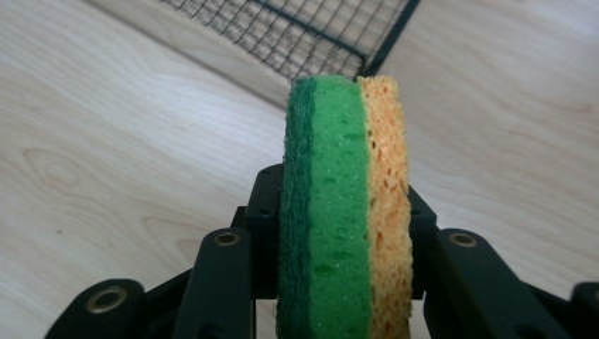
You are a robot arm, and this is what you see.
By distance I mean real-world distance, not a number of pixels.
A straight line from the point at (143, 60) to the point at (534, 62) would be 29cm long.
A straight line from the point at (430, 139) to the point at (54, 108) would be 27cm long.
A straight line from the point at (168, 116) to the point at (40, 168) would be 9cm long.
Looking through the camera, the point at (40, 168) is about 21cm away.
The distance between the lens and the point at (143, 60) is 23cm.
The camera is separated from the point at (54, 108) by 22cm.
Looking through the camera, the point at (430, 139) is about 21cm away.
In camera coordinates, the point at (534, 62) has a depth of 23cm.
